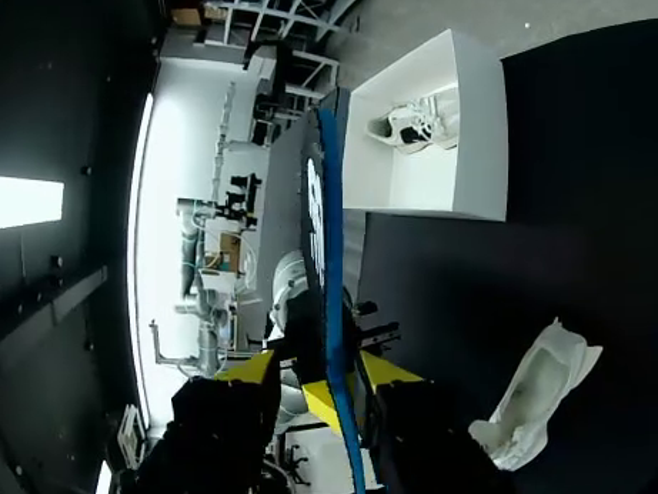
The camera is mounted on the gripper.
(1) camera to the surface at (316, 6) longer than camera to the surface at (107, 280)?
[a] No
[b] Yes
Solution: a
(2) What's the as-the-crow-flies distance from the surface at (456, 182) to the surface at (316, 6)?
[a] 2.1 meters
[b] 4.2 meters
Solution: b
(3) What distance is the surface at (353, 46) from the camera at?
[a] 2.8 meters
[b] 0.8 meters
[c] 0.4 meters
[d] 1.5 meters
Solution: a
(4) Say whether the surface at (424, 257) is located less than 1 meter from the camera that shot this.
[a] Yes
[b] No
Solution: a
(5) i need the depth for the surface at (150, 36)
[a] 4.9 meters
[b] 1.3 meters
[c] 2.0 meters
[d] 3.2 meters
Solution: d
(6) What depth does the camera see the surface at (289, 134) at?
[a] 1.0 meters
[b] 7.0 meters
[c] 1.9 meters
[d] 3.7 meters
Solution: c
